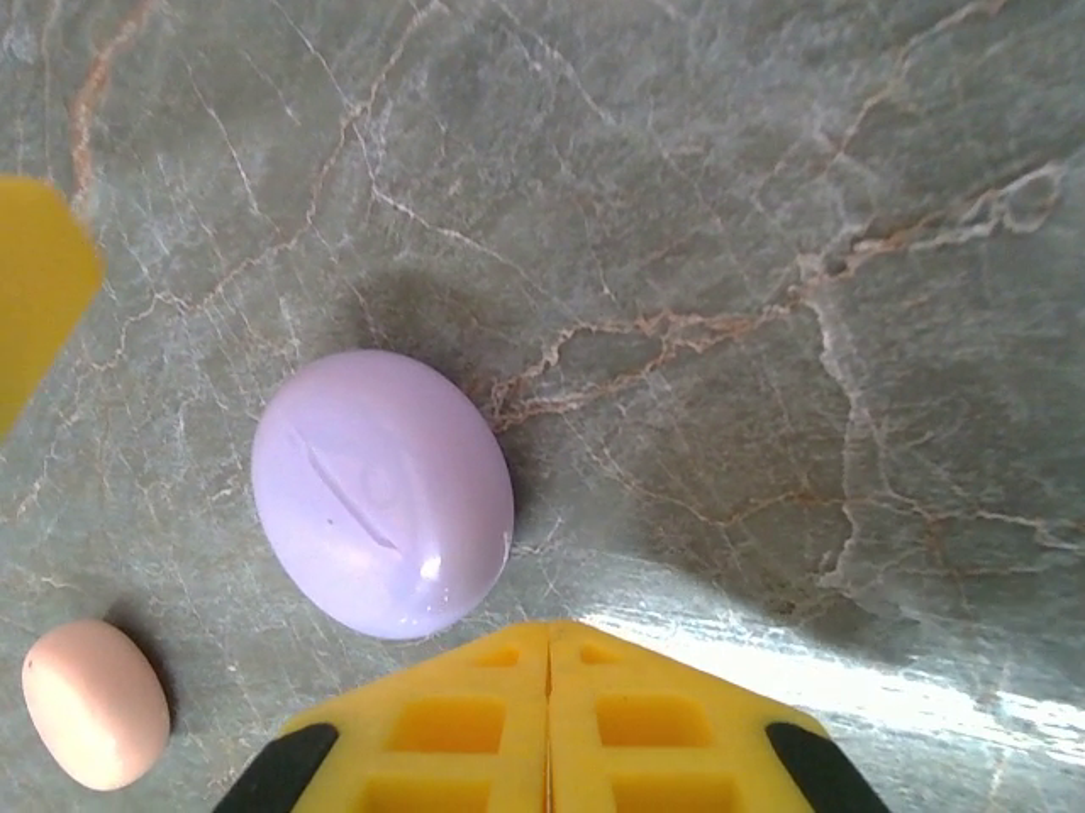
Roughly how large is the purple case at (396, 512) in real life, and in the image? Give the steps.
Physical size ≈ 4.7 cm
Endpoints: (301, 370), (465, 615)
Size in pixels = √((465 - 301)² + (615 - 370)²) = 295 px
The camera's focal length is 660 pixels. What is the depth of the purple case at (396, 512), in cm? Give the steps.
Distance from the camera = focal length × physical size / size in pixels = 660 × 4.7 / 295 = 10.5 cm
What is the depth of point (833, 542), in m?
0.09
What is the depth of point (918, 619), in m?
0.09
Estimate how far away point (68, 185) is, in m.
0.15
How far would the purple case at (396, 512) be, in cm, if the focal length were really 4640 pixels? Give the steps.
Distance from the camera = focal length × physical size / size in pixels = 4640 × 4.7 / 295 = 73.9 cm
